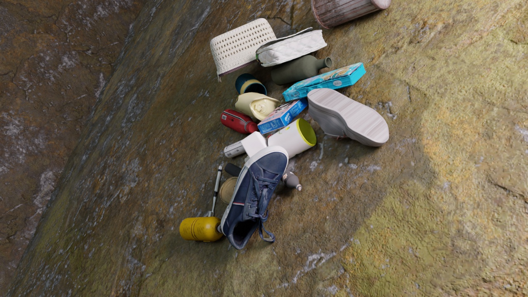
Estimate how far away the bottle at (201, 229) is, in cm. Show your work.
Edge pixels: (180, 235), (222, 233)
Actual span ≈ 12.3 cm
Apparent span = √((222 − 180)² + (235 − 233)²) = 42 px
Focal length ≈ 380 px
Depth = focal length × actual span ÷ apparent span = 380 × 12.3 ÷ 42 = 111.3 cm
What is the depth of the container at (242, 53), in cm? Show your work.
Edge pixels: (214, 61), (271, 26)
Actual span ≈ 22.7 cm
Apparent span = √((271 − 214)² + (61 − 26)²) = 67 px
Depth = focal length × actual span ÷ apparent span = 380 × 22.7 ÷ 67 = 128.7 cm
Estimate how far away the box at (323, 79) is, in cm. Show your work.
Edge pixels: (283, 95), (365, 70)
Actual span ≈ 23.9 cm
Apparent span = √((365 − 283)² + (95 − 70)²) = 86 px
Depth = focal length × actual span ÷ apparent span = 380 × 23.9 ÷ 86 = 105.6 cm
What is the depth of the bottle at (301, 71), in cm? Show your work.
Edge pixels: (271, 78), (330, 58)
Actual span ≈ 19.0 cm
Apparent span = √((330 − 271)² + (78 − 58)²) = 62 px
Depth = focal length × actual span ÷ apparent span = 380 × 19.0 ÷ 62 = 116.5 cm
